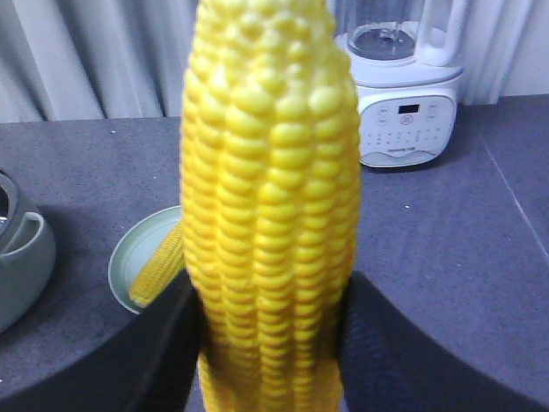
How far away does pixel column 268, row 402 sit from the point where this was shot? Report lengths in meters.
0.101 m or so.
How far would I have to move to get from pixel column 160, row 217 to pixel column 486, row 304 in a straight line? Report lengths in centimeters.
They're about 46.4 cm apart.
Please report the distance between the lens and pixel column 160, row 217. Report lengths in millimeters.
I'd estimate 665 mm.
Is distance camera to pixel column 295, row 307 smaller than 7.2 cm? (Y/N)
N
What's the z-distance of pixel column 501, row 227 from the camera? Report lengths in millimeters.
I'd estimate 637 mm.
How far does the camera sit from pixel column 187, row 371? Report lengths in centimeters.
The depth is 7.1 cm.
